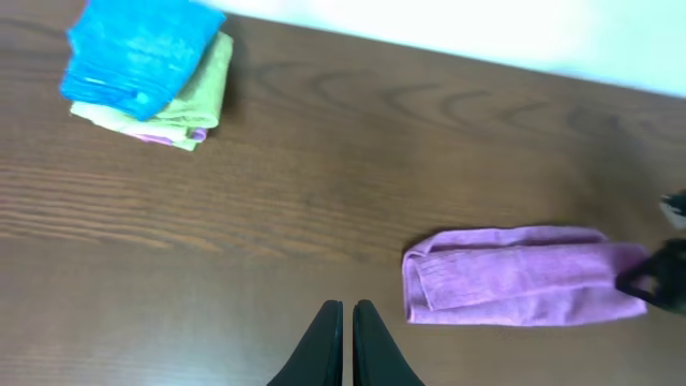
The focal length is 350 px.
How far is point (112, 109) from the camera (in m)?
0.386
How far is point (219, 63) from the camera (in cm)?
40.2
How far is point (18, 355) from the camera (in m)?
0.352
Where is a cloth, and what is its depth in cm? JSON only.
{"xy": [520, 277], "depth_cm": 47.0}
